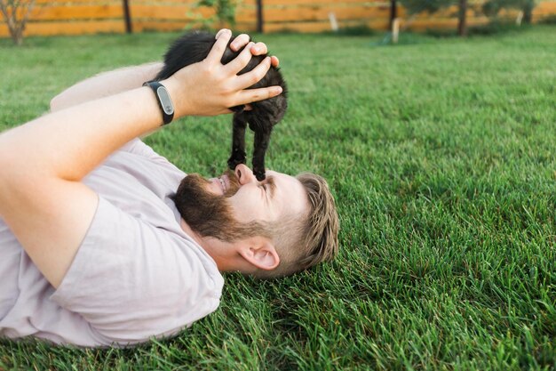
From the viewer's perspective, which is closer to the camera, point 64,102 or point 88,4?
point 64,102

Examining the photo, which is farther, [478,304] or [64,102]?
[64,102]

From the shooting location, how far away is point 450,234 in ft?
6.45

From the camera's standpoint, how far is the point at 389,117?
398 centimetres

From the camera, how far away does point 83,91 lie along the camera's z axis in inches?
81.3

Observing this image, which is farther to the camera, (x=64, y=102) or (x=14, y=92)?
(x=14, y=92)

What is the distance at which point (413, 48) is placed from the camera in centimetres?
976

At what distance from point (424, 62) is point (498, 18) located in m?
7.40

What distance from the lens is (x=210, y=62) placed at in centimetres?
145

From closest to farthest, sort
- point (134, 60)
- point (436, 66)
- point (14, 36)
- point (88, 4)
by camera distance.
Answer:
point (436, 66) → point (134, 60) → point (14, 36) → point (88, 4)

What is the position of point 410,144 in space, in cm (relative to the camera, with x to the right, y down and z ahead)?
(88, -27, 318)

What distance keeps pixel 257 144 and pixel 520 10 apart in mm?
13503

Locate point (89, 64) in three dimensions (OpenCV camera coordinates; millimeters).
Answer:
(-3218, -2059, 8156)

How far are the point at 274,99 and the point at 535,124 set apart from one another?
255 centimetres

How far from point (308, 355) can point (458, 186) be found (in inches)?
55.3

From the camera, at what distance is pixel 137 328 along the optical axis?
1.40 metres

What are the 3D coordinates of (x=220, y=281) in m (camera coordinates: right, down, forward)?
(-0.18, 0.31, 1.54)

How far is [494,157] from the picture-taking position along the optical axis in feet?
9.43

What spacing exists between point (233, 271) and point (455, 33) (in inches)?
498

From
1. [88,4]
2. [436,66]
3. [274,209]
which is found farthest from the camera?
[88,4]

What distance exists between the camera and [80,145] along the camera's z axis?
129 centimetres

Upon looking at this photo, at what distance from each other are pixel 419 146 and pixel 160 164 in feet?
5.96

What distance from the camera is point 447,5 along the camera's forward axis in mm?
12281
